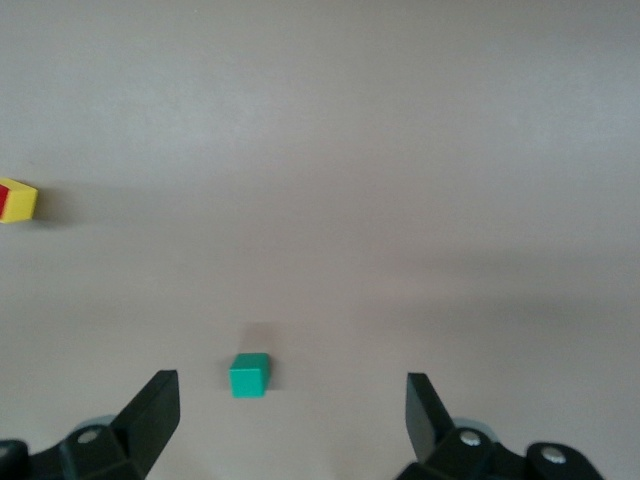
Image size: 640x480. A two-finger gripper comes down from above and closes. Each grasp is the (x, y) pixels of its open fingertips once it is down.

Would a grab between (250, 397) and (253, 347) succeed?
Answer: Yes

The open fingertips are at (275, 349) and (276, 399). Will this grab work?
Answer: No

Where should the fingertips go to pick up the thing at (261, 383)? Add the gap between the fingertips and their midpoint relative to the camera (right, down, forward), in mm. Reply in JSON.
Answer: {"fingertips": [[236, 351], [268, 390]], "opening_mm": 83, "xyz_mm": [-111, 206, 612]}

